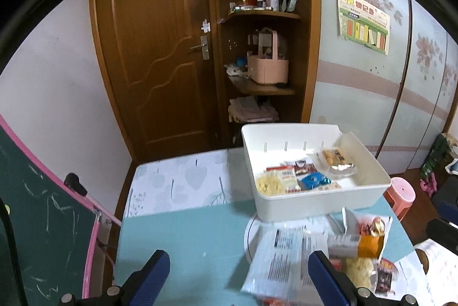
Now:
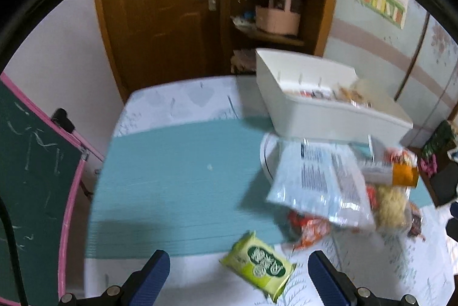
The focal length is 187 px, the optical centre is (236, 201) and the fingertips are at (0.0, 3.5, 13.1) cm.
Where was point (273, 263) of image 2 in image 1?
out of view
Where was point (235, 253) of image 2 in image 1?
out of view
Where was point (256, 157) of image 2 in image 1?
[241, 243]
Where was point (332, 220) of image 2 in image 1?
[291, 301]
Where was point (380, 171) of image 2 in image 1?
[346, 247]
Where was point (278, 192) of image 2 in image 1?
[250, 284]
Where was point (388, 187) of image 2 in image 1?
[354, 258]
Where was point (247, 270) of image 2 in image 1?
out of view
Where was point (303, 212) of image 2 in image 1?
[269, 296]
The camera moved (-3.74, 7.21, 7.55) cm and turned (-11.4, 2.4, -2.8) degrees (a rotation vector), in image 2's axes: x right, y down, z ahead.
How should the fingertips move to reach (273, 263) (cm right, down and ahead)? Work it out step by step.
Match in image 1: out of view, so can't triangulate
Estimated depth ~ 17.6 cm
Right of the camera ~ 3.7 cm
Down from the camera ~ 6.1 cm
From the fingertips = (right, down, depth) - fingertips = (3.7, 6.1, 17.6) - (0.0, 3.5, 13.1) = (3.7, 2.6, 4.5) cm
If I closed now, would that point be between the fingertips? no
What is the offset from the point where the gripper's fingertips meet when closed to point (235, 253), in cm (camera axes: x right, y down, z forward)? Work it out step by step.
Match in image 1: out of view, so can't triangulate
Estimated depth ~ 18.4 cm
Right of the camera = (x - centre x) * depth / focal length = (235 - 236) * 18.4 / 187 = -0.1 cm
Down from the camera = (y - centre y) * depth / focal length = (253 - 201) * 18.4 / 187 = 5.1 cm
From the fingertips = (right, down, depth) - fingertips = (-0.1, 5.1, 18.4) - (0.0, 3.5, 13.1) = (-0.1, 1.6, 5.3) cm
If I closed now, would that point be between the fingertips? no
